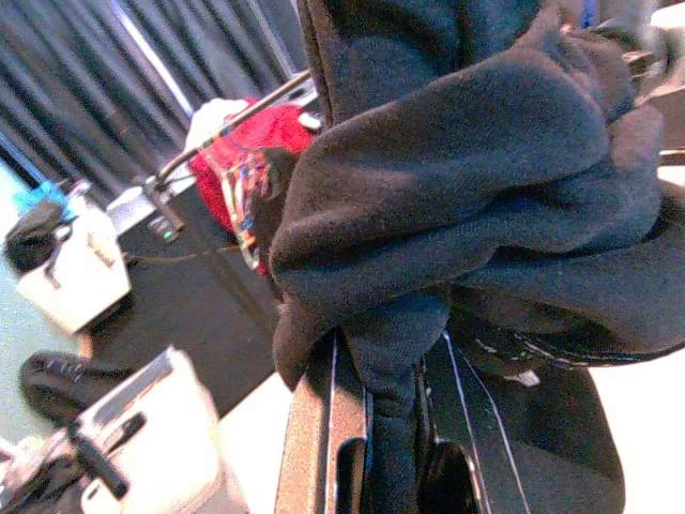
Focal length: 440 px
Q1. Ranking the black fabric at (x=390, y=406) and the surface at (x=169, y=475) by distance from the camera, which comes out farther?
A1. surface at (x=169, y=475)

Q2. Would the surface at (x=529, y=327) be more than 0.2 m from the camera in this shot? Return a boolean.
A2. false

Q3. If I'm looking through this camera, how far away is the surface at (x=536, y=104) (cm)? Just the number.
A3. 6.5

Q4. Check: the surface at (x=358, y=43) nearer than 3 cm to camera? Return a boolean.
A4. false

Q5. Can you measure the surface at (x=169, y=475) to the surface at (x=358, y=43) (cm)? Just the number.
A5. 102.7

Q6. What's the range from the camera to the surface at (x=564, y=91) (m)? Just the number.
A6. 0.065

